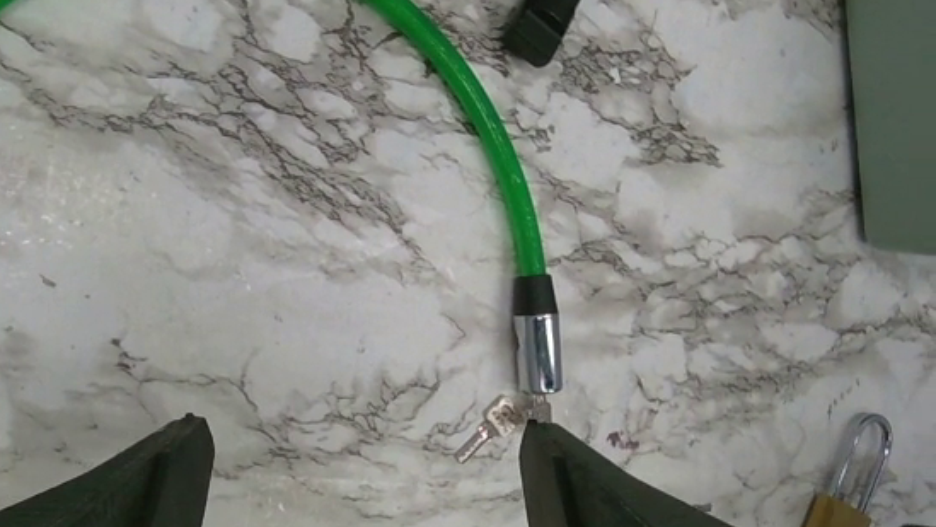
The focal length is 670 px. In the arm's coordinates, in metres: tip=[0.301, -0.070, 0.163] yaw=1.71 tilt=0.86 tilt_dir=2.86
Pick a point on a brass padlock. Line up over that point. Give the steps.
Brass padlock: at (836, 524)
Spot straight below the gripper: (229, 363)
Error right in the picture ≈ 0.406 m
Error up in the picture ≈ -0.133 m
Picture right, in the arm's axes = (cos(yaw), sin(yaw)) = (cos(1.71), sin(1.71)) = (-0.139, 0.990)
Picture up, in the arm's axes = (-sin(yaw), cos(yaw)) = (-0.990, -0.139)
Move = error right × picture right + error up × picture up = 0.406 × (-0.139, 0.990) + (-0.133) × (-0.990, -0.139) = (0.075, 0.420) m
Target = tip + move = (0.301, -0.070) + (0.075, 0.420) = (0.376, 0.350) m
Distance to move = √(0.075² + 0.420²) = 0.427 m
Lined up before the move (within 0.02 m)? 0.427 ≥ 0.02, so no
